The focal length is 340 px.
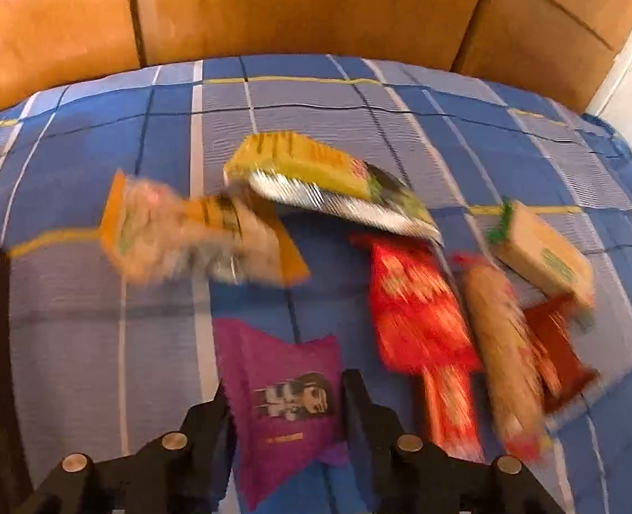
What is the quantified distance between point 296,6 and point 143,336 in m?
0.333

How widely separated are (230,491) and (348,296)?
0.102m

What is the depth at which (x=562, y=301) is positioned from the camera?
151 mm

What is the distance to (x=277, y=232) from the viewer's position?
160 millimetres

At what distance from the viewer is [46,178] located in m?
0.165

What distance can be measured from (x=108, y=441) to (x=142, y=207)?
9.7 cm

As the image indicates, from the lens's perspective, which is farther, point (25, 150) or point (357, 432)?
point (25, 150)

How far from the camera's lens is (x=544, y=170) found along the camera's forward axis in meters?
0.270

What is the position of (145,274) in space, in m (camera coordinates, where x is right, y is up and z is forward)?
(-0.057, -0.005, 0.103)

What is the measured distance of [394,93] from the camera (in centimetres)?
27.9

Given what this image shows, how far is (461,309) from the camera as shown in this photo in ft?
0.524

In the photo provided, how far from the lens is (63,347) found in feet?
0.381

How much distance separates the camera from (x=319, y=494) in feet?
0.352

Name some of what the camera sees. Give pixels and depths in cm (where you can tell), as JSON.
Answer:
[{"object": "tan roll", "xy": [502, 355], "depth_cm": 13.0}, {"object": "yellow bag", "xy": [325, 179], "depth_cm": 15.3}, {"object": "purple snack packet", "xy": [285, 399]}, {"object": "blue checked bedspread", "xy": [84, 344], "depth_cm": 12.0}, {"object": "cracker pack", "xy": [542, 250], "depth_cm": 18.4}, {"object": "orange packet", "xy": [188, 240], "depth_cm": 11.7}]

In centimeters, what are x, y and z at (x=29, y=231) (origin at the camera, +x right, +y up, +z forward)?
(-16.4, 2.0, 14.3)

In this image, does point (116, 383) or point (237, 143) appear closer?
point (116, 383)

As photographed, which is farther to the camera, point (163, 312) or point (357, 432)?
point (163, 312)

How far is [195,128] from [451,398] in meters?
0.219
